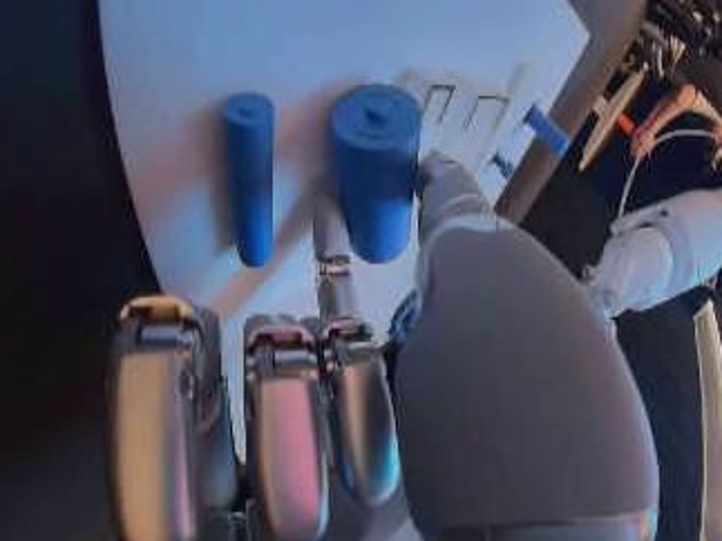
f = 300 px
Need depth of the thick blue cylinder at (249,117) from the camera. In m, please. 0.071 meters
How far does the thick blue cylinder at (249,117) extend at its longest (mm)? 47 millimeters
